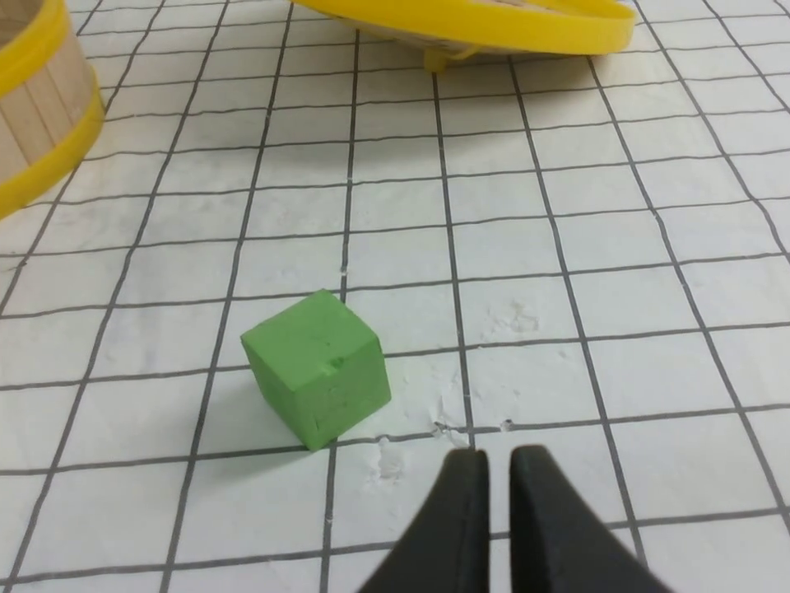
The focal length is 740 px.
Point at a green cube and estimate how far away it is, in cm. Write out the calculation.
Position in the image: (313, 348)
Endpoints: (284, 310), (356, 422)
Size in pixels = √((356 − 284)² + (422 − 310)²) = 133 px
True size ≈ 4.7 cm
Distance = focal length × true size ÷ size in pixels = 740 × 4.7 ÷ 133 = 26.2 cm
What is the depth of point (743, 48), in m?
0.480
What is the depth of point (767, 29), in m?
0.499
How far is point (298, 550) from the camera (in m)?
0.237
